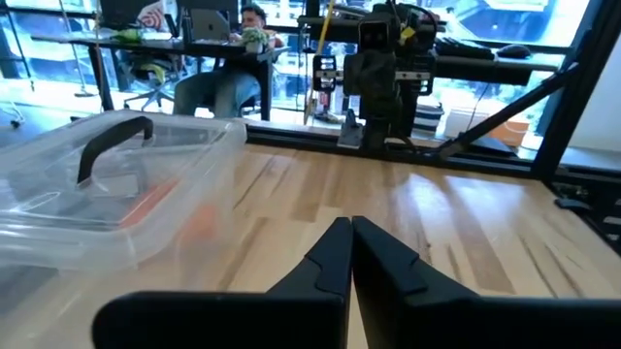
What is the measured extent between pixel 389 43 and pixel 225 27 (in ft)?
6.440

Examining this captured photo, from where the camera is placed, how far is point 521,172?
682 millimetres

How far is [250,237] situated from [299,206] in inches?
4.27

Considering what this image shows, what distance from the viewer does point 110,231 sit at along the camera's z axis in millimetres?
191

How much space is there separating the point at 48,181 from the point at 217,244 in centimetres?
21.4

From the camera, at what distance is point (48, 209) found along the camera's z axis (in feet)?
0.707

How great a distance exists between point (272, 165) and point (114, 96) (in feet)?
11.033

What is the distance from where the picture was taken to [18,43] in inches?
135.85

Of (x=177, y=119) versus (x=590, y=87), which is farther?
(x=590, y=87)

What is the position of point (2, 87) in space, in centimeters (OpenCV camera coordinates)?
(-344.0, -99.9, 344.6)

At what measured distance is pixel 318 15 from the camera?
41.01 inches

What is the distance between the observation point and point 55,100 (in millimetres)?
3271

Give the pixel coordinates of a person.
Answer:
(233, 58)

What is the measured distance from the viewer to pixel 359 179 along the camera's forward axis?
627 millimetres

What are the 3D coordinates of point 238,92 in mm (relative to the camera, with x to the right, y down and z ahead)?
(-563, -641, 2353)

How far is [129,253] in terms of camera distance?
18.8cm

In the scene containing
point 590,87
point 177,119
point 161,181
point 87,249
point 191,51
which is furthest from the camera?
point 191,51

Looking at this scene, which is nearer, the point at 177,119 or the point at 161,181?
the point at 161,181
